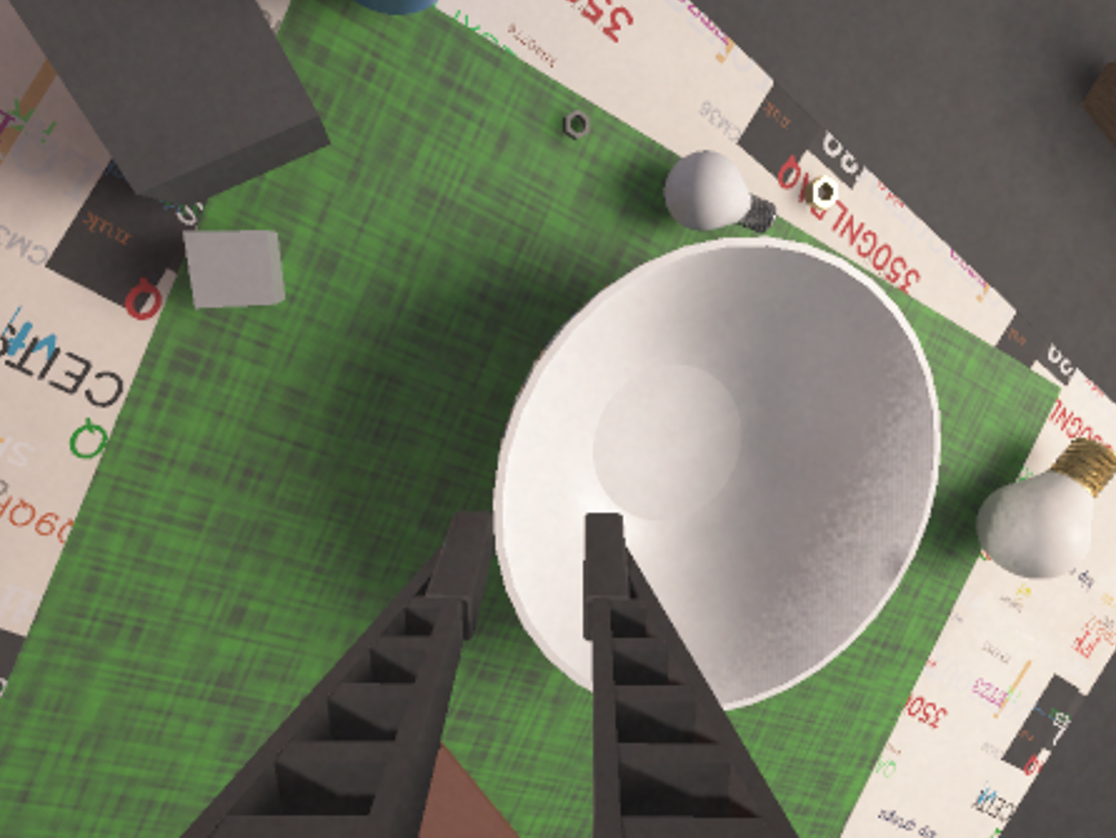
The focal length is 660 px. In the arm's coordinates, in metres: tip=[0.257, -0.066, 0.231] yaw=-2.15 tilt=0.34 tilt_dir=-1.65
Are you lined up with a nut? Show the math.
Nut: at (584, 118)
Spot straight below the gripper: (448, 373)
Gap right in the picture ≈ 0.055 m
Gap up in the picture ≈ 0.102 m
Picture right, in the arm's axes = (cos(yaw), sin(yaw)) = (cos(-2.15), sin(-2.15)) = (-0.547, -0.837)
Picture up, in the arm's axes = (-sin(yaw), cos(yaw)) = (0.837, -0.547)
Move = gap right * picture right + gap up * picture up = 0.055 * (-0.547, -0.837) + 0.102 * (0.837, -0.547) = (0.055, -0.102) m
Goal = tip + move = (0.257, -0.066) + (0.055, -0.102) = (0.312, -0.168) m
Length of the move = sqrt(0.055^2 + (-0.102)^2) = 0.116 m
Lined up (within 0.02 m)? 0.116 >= 0.02, so no
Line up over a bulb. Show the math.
Bulb: at (714, 196)
Spot straight below the gripper: (448, 373)
Gap right in the picture ≈ 0.101 m
Gap up in the picture ≈ 0.072 m
Picture right, in the arm's axes = (cos(yaw), sin(yaw)) = (cos(-2.15), sin(-2.15)) = (-0.547, -0.837)
Picture up, in the arm's axes = (-sin(yaw), cos(yaw)) = (0.837, -0.547)
Move = gap right * picture right + gap up * picture up = 0.101 * (-0.547, -0.837) + 0.072 * (0.837, -0.547) = (0.005, -0.124) m
Goal = tip + move = (0.257, -0.066) + (0.005, -0.124) = (0.262, -0.190) m
Length of the move = sqrt(0.005^2 + (-0.124)^2) = 0.124 m
Lined up to begin with (within 0.02 m)? 0.124 >= 0.02, so no
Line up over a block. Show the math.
Block: at (233, 268)
Spot straight below the gripper: (448, 373)
Gap right in the picture ≈ -0.071 m
Gap up in the picture ≈ 0.043 m
Picture right, in the arm's axes = (cos(yaw), sin(yaw)) = (cos(-2.15), sin(-2.15)) = (-0.547, -0.837)
Picture up, in the arm's axes = (-sin(yaw), cos(yaw)) = (0.837, -0.547)
Move = gap right * picture right + gap up * picture up = -0.071 * (-0.547, -0.837) + 0.043 * (0.837, -0.547) = (0.075, 0.036) m
Goal = tip + move = (0.257, -0.066) + (0.075, 0.036) = (0.332, -0.030) m
Length of the move = sqrt(0.075^2 + 0.036^2) = 0.083 m
Lined up to begin with (within 0.02 m)? 0.083 >= 0.02, so no
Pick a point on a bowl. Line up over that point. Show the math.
Bowl: at (724, 459)
Spot straight below the gripper: (448, 373)
Gap right in the picture ≈ 0.127 m
Gap up in the picture ≈ -0.046 m
Picture right, in the arm's axes = (cos(yaw), sin(yaw)) = (cos(-2.15), sin(-2.15)) = (-0.547, -0.837)
Picture up, in the arm's axes = (-sin(yaw), cos(yaw)) = (0.837, -0.547)
Move = gap right * picture right + gap up * picture up = 0.127 * (-0.547, -0.837) + (-0.046) * (0.837, -0.547) = (-0.108, -0.081) m
Goal = tip + move = (0.257, -0.066) + (-0.108, -0.081) = (0.149, -0.147) m
Length of the move = sqrt((-0.108)^2 + (-0.081)^2) = 0.135 m
Lined up to begin with (within 0.02 m)? 0.135 >= 0.02, so no
